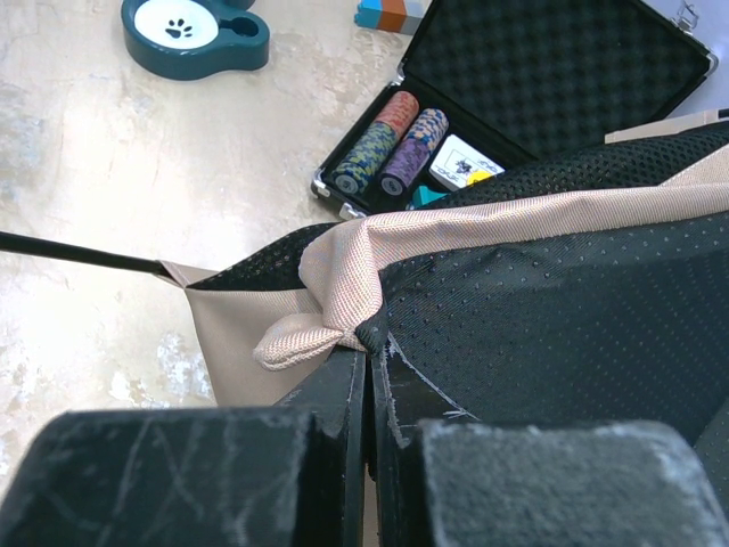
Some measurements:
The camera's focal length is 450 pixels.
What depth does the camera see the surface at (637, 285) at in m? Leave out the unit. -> 0.172
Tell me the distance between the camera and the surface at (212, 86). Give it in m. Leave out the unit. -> 0.535
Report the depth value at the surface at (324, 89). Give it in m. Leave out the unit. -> 0.586
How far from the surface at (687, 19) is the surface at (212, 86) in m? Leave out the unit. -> 0.532
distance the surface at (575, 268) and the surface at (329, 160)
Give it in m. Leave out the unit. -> 0.381
